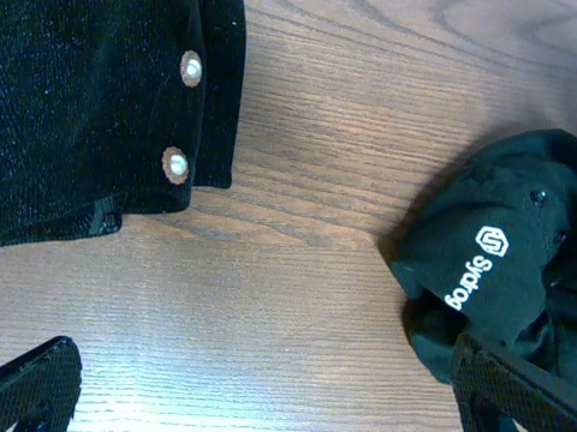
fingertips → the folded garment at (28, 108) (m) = 0.237
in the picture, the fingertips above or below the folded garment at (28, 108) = below
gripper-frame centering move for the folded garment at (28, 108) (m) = left 0.148, then up 0.025
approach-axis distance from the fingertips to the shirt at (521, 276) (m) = 0.161
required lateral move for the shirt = right
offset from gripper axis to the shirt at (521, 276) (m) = right 0.190, then down 0.090
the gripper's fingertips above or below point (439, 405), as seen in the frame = above
